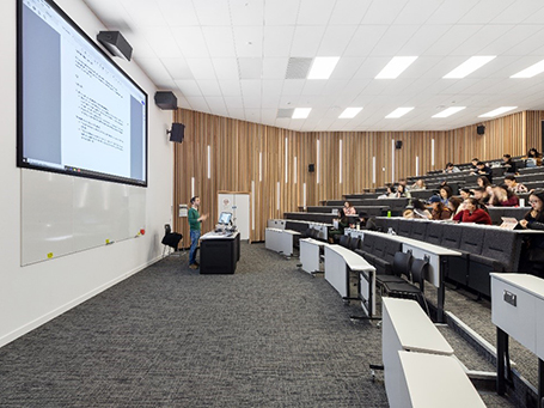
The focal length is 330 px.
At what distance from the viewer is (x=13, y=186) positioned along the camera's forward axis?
10.1ft

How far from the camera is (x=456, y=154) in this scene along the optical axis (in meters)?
12.0

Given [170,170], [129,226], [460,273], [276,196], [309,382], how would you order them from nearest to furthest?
1. [309,382]
2. [460,273]
3. [129,226]
4. [170,170]
5. [276,196]

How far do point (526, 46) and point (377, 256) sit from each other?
452 centimetres

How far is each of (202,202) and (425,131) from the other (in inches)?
346

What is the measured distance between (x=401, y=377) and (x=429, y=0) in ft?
15.2

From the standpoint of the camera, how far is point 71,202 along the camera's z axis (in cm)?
389

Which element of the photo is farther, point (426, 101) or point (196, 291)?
point (426, 101)

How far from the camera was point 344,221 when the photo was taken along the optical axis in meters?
7.65

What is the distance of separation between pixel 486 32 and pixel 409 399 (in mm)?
5834

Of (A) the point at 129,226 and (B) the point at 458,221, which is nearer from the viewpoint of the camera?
(B) the point at 458,221

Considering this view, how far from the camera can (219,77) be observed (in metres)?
6.72

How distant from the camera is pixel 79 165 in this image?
4.02 m

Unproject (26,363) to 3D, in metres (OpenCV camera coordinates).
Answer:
(-1.86, 1.22, 2.62)

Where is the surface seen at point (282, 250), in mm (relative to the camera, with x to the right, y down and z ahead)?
(291, 1161, 8084)

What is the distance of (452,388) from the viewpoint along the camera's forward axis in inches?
42.9

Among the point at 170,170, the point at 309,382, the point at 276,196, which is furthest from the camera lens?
the point at 276,196

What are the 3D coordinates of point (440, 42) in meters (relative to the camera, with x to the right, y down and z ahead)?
(2.78, -2.65, 5.18)

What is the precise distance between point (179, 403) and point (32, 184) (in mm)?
2572

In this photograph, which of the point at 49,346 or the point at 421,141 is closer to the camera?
the point at 49,346

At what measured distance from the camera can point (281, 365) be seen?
2.44m

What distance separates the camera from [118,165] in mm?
5120

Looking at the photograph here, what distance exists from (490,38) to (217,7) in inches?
170
